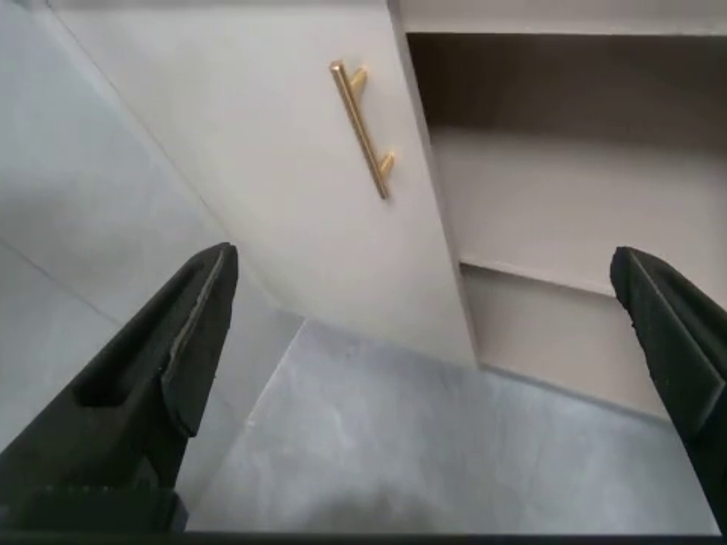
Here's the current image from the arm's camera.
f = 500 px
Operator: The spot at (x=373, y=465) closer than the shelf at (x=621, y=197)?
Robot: No.
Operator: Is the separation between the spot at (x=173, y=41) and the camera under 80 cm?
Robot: Yes.
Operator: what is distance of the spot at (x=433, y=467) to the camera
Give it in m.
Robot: 0.863 m.
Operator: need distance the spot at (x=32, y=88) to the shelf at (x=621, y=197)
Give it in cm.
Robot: 65.0 cm.
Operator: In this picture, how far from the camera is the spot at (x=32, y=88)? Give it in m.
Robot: 0.553 m.
